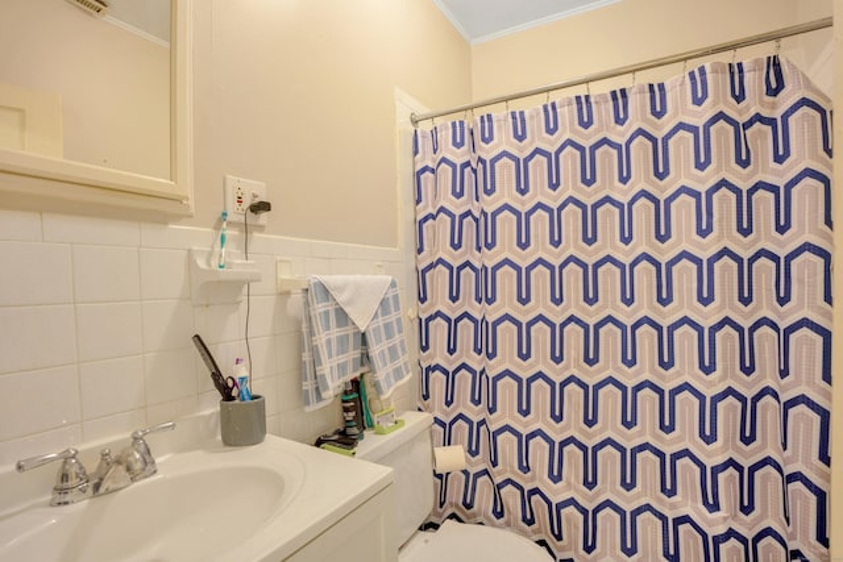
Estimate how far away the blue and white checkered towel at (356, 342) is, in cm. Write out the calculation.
Opposite edges: (317, 276), (317, 407)
Actual span parallel to the image plane ≈ 36.5 cm
Span in pixels = 407 − 276 = 131 px
Focal length ≈ 400 px
Distance from the camera = focal length × actual span ÷ span in pixels = 400 × 36.5 ÷ 131 = 111.5 cm
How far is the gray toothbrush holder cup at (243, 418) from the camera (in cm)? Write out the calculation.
Opposite edges: (253, 395), (253, 445)
Actual span parallel to the image plane ≈ 10.4 cm
Span in pixels = 445 − 395 = 50 px
Distance from the camera = focal length × actual span ÷ span in pixels = 400 × 10.4 ÷ 50 = 83.2 cm
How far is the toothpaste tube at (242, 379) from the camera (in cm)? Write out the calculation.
Opposite edges: (238, 357), (245, 401)
Actual span parallel to the image plane ≈ 9.6 cm
Span in pixels = √((245 − 238)² + (401 − 357)²) = 45 px
Distance from the camera = focal length × actual span ÷ span in pixels = 400 × 9.6 ÷ 45 = 85.3 cm
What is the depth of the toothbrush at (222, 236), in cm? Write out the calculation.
Opposite edges: (224, 210), (221, 269)
Actual span parallel to the image plane ≈ 13.2 cm
Span in pixels = √((224 − 221)² + (269 − 210)²) = 59 px
Distance from the camera = focal length × actual span ÷ span in pixels = 400 × 13.2 ÷ 59 = 89.5 cm
